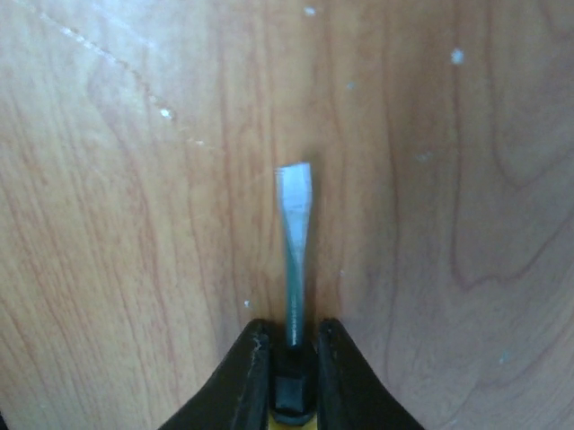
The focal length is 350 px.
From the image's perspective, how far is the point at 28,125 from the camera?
6.8cm

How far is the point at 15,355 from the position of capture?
98 mm

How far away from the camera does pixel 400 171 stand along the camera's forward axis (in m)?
0.073

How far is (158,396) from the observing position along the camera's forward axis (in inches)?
4.23

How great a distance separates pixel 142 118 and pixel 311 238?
43mm

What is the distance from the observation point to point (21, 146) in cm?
7.0

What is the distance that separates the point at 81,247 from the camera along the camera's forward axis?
81mm

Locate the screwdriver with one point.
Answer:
[295,241]

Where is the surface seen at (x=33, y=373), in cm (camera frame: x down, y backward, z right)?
(4.7, -10.2, -7.4)

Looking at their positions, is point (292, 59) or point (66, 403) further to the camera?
point (66, 403)

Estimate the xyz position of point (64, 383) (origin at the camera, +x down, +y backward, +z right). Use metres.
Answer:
(0.051, -0.104, -0.067)

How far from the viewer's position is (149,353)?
0.323 ft

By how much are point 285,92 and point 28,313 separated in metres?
0.087

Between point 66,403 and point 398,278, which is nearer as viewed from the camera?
point 398,278

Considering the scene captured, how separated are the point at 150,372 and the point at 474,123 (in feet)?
0.345

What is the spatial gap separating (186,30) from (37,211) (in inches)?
2.03

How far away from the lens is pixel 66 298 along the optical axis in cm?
8.9

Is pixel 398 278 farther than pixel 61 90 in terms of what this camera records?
Yes
